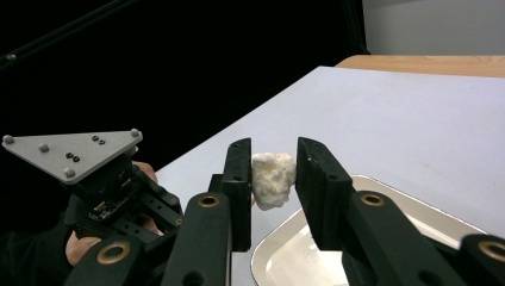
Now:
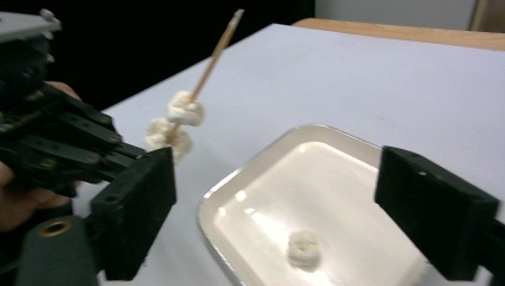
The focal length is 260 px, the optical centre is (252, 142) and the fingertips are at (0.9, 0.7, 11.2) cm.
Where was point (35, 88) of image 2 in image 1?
[126, 179]
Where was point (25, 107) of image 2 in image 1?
[119, 193]
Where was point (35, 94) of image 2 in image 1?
[126, 182]
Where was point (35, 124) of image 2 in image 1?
[125, 206]
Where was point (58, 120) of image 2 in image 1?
[140, 202]
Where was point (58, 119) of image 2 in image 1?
[140, 201]
